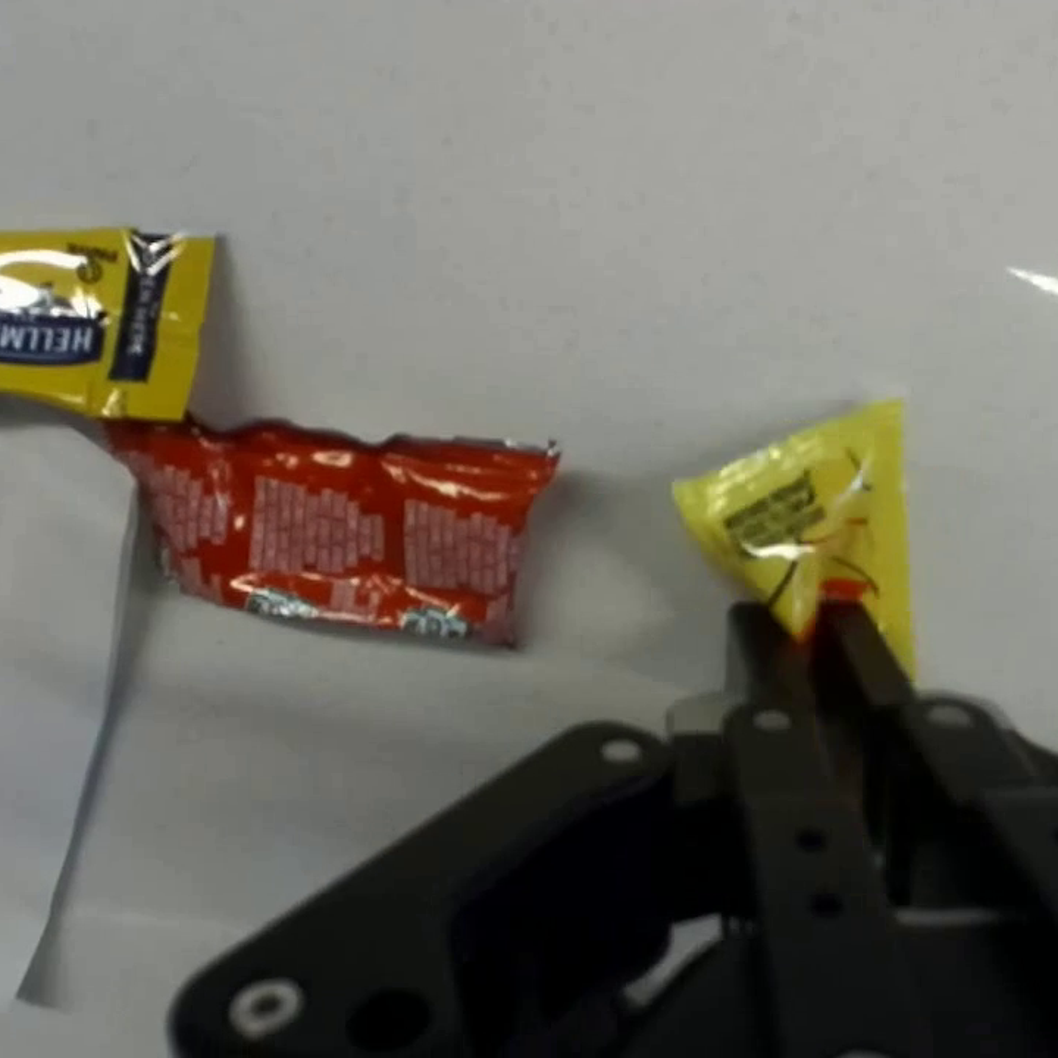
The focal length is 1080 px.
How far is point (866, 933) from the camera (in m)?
0.085
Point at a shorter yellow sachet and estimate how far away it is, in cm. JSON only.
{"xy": [797, 512], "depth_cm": 15.5}
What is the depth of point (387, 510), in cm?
15.9
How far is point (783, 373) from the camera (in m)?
0.160
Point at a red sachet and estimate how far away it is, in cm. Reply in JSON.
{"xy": [326, 526], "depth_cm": 16.1}
